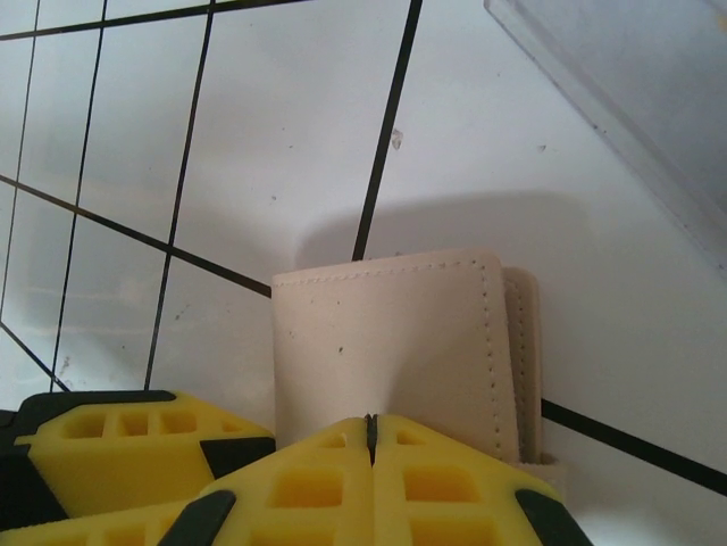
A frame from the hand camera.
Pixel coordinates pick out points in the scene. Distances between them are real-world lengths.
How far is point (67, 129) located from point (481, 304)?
Just about 0.277 metres.
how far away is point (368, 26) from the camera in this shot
Estimated at 0.133 metres.
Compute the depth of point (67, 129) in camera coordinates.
Somewhere near 0.261 metres.
